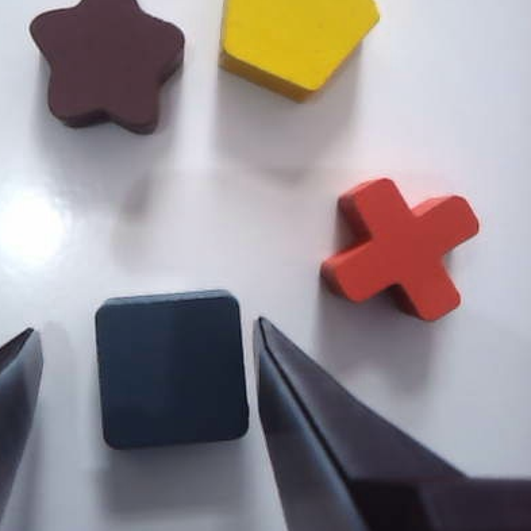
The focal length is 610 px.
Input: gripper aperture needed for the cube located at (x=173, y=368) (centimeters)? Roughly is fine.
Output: approximately 3 centimeters
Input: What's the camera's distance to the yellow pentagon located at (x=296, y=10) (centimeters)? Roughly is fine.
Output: approximately 14 centimeters
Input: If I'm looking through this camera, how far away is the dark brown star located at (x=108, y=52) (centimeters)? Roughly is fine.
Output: approximately 14 centimeters
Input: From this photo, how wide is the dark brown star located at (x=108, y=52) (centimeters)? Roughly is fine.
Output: approximately 3 centimeters
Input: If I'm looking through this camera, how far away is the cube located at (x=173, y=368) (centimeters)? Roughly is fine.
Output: approximately 13 centimeters
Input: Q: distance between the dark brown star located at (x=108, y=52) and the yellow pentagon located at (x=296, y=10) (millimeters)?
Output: approximately 44 millimeters
